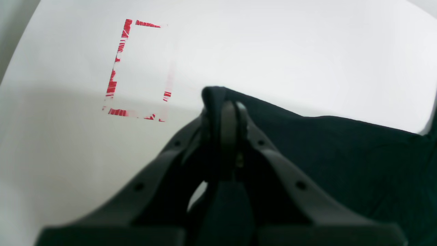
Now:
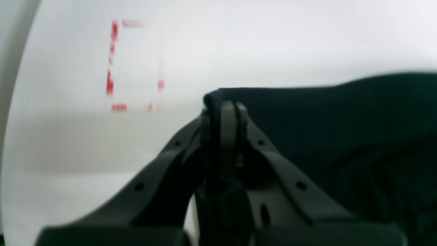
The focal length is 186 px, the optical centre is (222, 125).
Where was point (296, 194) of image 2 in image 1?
on the gripper
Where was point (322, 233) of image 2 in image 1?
on the gripper
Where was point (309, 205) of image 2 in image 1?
on the gripper
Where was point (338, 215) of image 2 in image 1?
on the gripper
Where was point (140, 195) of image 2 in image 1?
on the gripper
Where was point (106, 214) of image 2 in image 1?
on the gripper
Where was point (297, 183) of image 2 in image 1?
on the gripper
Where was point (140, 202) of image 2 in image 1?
on the gripper
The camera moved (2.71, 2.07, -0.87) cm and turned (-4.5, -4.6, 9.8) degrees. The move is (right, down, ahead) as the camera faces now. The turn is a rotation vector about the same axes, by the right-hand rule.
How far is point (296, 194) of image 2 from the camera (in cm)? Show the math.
Same point in image 1: it moves with the camera, so can't triangulate
Estimated depth ≈ 6.0 cm
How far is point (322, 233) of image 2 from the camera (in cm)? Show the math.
Same point in image 1: it moves with the camera, so can't triangulate
Estimated depth ≈ 4.1 cm
